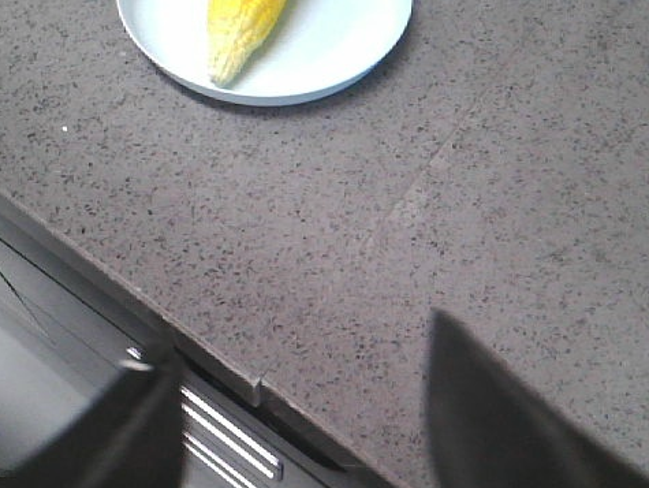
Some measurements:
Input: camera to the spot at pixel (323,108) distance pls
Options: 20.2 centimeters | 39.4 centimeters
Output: 39.4 centimeters
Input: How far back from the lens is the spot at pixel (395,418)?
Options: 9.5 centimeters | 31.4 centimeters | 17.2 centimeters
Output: 31.4 centimeters
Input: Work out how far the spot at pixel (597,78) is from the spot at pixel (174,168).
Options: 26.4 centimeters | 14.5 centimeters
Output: 26.4 centimeters
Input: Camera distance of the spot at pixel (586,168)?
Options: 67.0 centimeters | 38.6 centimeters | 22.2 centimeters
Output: 38.6 centimeters
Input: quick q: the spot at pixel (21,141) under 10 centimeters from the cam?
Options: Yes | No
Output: No
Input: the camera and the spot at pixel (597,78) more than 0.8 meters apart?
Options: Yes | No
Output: No
